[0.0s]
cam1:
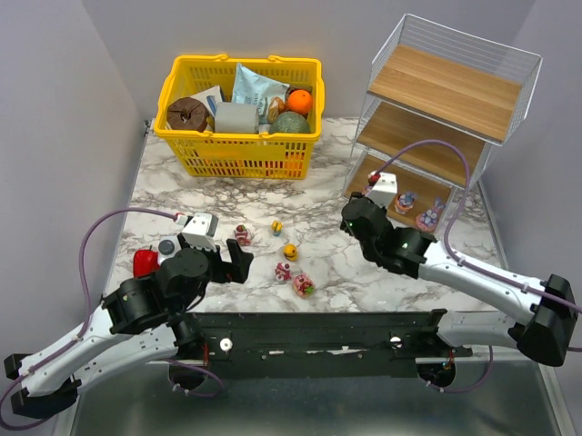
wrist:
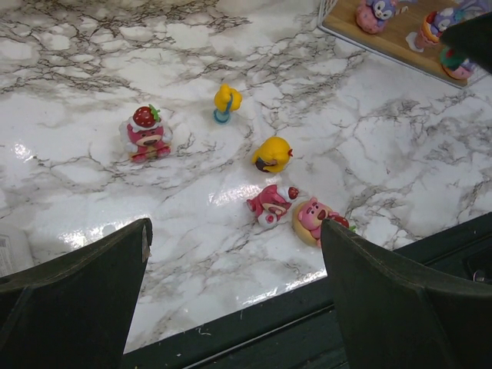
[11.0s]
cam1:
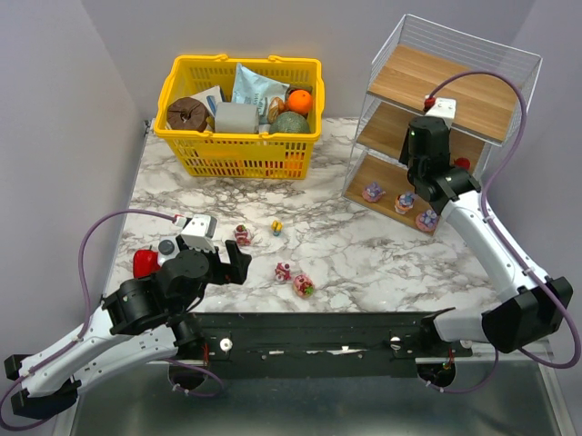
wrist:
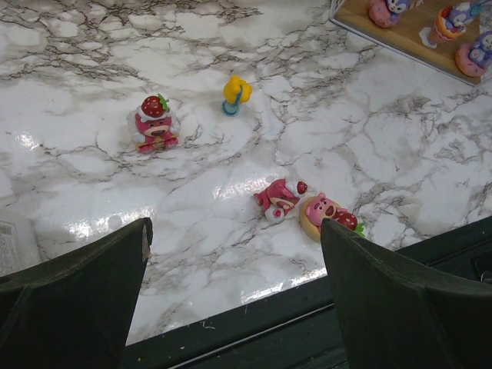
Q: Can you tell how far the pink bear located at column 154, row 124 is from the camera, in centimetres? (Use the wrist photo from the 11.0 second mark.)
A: 30.4
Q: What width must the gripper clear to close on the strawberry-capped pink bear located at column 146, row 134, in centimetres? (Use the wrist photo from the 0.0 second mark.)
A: 5.1
